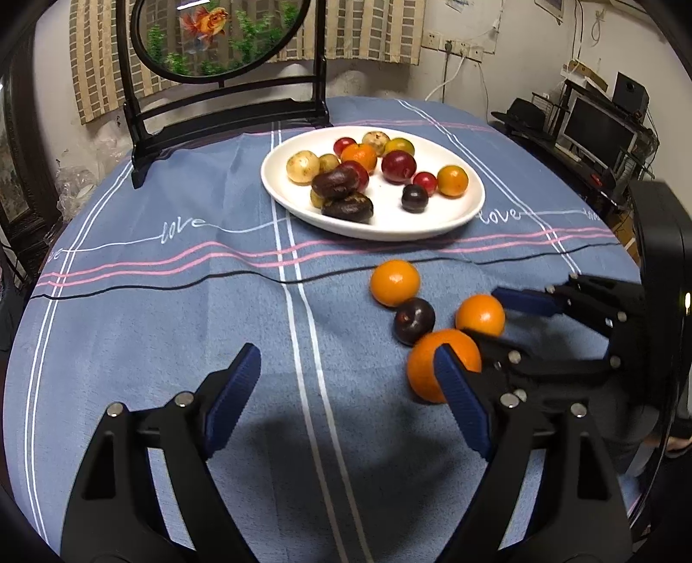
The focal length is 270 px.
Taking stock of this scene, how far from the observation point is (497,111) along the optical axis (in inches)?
40.94

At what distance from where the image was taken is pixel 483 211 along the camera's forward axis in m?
0.283

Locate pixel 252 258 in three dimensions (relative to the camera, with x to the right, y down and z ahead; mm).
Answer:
(-80, -14, 221)

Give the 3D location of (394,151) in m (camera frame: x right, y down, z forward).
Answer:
(0.057, -0.143, 0.282)

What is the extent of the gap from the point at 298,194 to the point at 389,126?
0.271 m

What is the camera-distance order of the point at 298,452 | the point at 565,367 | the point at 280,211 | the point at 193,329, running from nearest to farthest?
the point at 565,367 < the point at 298,452 < the point at 193,329 < the point at 280,211

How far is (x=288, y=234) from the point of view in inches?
9.33

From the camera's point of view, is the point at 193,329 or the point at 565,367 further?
the point at 193,329

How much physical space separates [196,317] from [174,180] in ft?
0.823

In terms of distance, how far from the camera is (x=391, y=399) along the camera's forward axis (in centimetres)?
15.1

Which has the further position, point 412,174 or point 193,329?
point 412,174

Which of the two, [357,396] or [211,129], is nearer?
[357,396]

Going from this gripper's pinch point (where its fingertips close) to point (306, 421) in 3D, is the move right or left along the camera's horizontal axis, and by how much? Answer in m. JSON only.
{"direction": "left", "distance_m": 0.023}

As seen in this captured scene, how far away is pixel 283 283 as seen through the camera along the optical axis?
8.22 inches

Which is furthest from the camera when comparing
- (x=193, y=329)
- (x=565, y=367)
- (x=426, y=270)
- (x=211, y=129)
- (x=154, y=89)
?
(x=154, y=89)

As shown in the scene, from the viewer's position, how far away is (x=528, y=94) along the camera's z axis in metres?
0.952

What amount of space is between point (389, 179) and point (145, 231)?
294 millimetres

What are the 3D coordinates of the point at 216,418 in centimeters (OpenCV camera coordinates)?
(-4.1, 4.5, 6.8)

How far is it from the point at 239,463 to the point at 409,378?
0.115 metres

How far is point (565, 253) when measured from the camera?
0.241 meters

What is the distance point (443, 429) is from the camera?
0.137 meters

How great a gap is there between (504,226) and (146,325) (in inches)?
14.70

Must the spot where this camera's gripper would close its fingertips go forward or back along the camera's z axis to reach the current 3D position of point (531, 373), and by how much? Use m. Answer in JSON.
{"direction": "back", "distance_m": 0.027}

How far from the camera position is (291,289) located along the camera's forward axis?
20.4cm

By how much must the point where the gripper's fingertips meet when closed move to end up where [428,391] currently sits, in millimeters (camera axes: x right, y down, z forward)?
(47, 31, 4)

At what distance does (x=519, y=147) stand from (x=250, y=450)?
0.684 meters

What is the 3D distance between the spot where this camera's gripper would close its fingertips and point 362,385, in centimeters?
4.6
